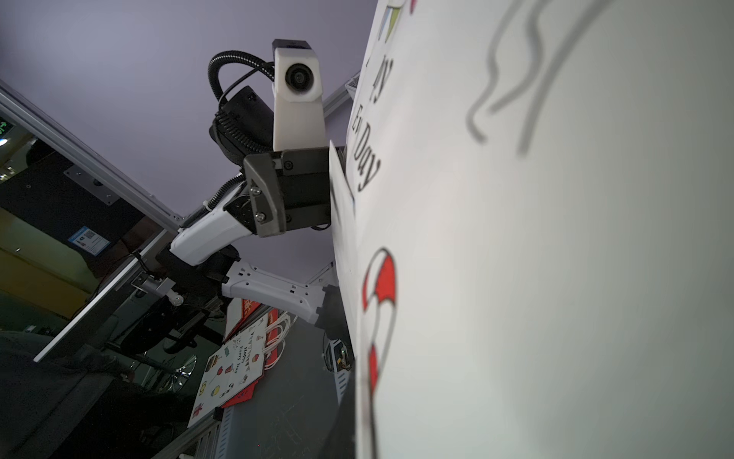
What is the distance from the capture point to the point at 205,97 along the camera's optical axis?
598mm

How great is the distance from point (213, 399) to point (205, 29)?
890 millimetres

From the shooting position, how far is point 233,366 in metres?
0.80

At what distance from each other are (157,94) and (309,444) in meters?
0.77

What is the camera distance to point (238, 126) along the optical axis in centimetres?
26.5

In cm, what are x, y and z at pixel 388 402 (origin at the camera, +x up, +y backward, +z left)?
(-4.9, -7.5, -0.6)

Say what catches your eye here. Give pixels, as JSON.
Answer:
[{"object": "paper", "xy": [516, 238]}]

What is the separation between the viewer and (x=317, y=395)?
577 mm

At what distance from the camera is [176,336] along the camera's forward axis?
144.3 cm

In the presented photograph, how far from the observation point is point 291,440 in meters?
0.54

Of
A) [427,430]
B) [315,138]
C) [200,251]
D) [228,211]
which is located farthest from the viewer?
[200,251]

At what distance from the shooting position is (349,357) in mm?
590

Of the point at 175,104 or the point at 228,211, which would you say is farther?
the point at 175,104

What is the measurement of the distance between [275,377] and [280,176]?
66.4cm

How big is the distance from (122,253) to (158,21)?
22.54 inches

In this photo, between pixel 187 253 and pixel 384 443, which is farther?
pixel 187 253

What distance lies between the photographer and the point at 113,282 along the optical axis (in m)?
0.67

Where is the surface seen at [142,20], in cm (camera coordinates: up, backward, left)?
(38.1, -51.7, 45.8)
